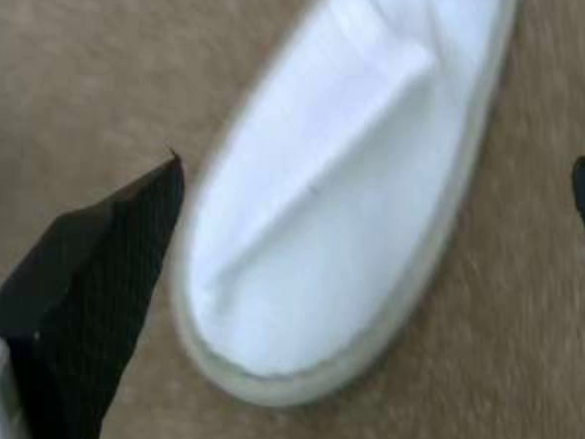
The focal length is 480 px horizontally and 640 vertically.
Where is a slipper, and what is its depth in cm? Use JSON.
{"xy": [351, 159], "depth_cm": 20.2}
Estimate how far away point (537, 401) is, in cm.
17.6
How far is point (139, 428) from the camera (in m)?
0.204
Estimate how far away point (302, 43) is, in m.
0.239
